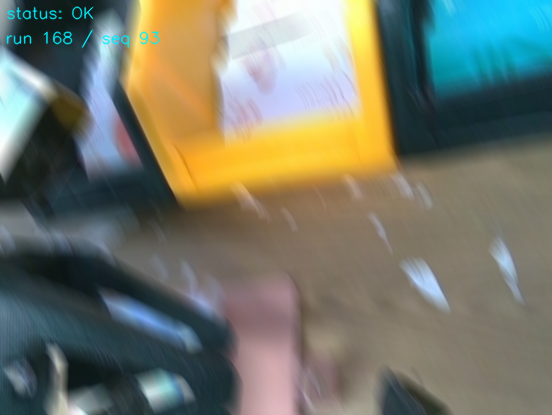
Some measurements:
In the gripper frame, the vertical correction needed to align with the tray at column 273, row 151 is 1.1 in up.
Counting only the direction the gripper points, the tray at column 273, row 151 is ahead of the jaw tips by 5.4 in.
